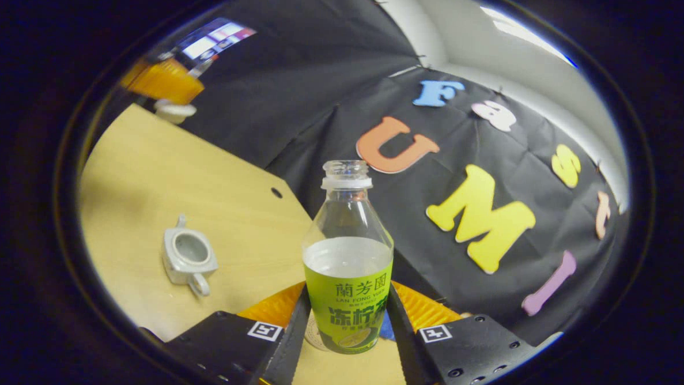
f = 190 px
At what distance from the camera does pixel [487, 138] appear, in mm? 613 millimetres
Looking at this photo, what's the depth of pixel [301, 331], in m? 0.077 metres
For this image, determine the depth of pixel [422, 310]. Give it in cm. 7.9 centimetres
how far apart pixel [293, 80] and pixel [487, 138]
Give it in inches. 41.6 inches
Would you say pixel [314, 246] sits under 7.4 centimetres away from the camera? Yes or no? No
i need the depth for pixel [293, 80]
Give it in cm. 85.4 centimetres
